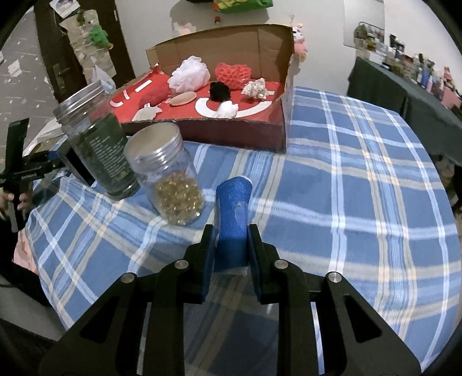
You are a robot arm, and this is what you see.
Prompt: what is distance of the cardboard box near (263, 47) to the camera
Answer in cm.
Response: 29.4 cm

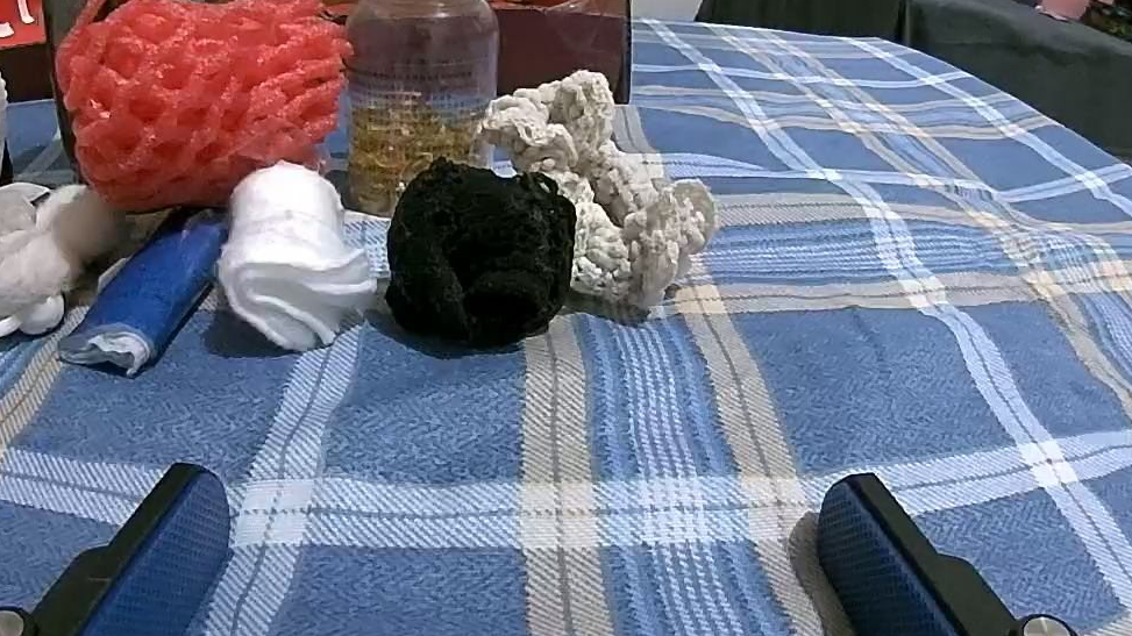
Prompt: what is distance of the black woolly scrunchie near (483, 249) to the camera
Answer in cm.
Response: 14.4 cm

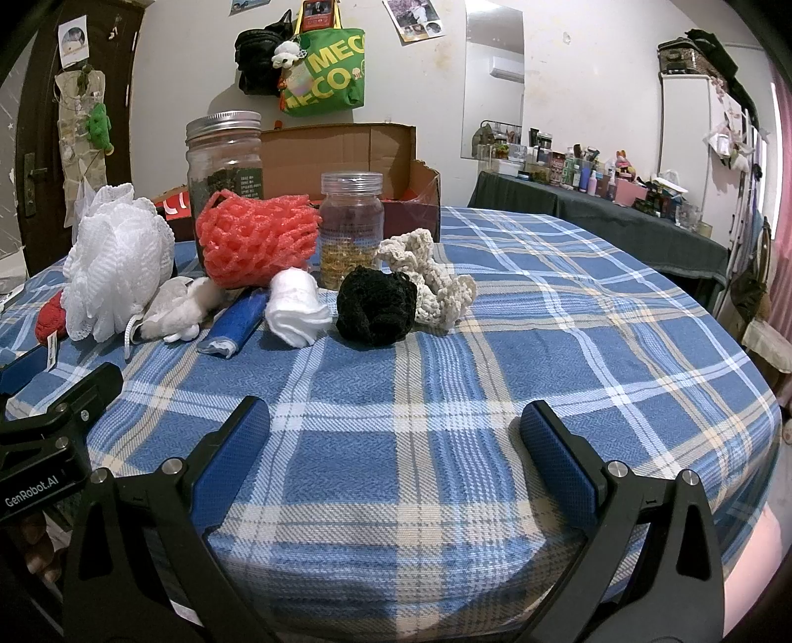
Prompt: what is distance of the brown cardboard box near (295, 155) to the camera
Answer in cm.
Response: 46.7 cm

